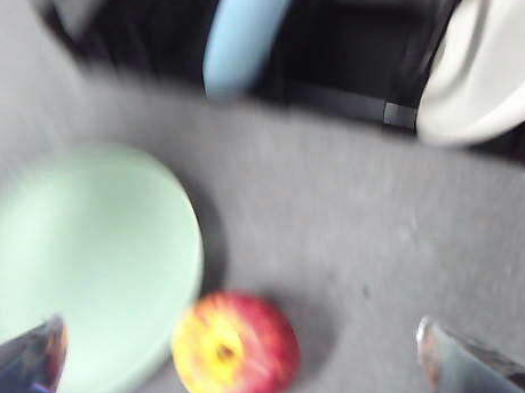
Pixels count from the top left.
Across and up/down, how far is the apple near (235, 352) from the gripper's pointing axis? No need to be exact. 1 cm to the left and 9 cm down
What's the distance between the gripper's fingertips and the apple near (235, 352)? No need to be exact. 15 cm
